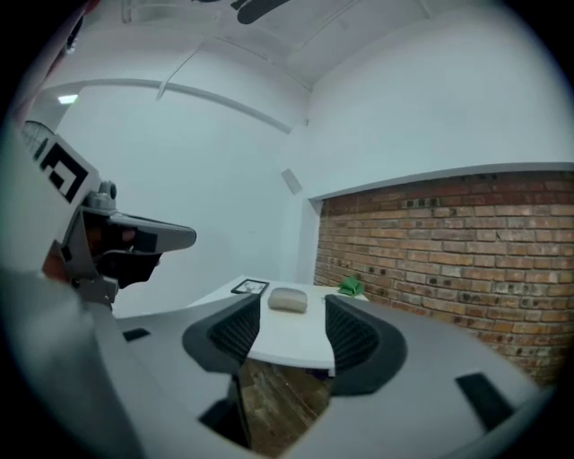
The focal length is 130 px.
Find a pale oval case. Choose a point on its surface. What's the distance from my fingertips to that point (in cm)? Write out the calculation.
Where the fingertips would meet: at (283, 291), depth ≈ 10.7 cm
Pale oval case: at (289, 299), depth ≈ 50.9 cm
Ahead = object depth - fingertip depth = 50.9 - 10.7 = 40.2 cm
Right of the fingertips ≈ -0.4 cm
Down from the fingertips ≈ 23.8 cm
Distance = √(ahead² + right² + down²) = √(40.2² + (-0.4)² + 23.8²) = 46.7 cm
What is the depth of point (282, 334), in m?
0.358
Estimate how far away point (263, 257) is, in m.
1.082
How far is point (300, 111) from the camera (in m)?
1.267
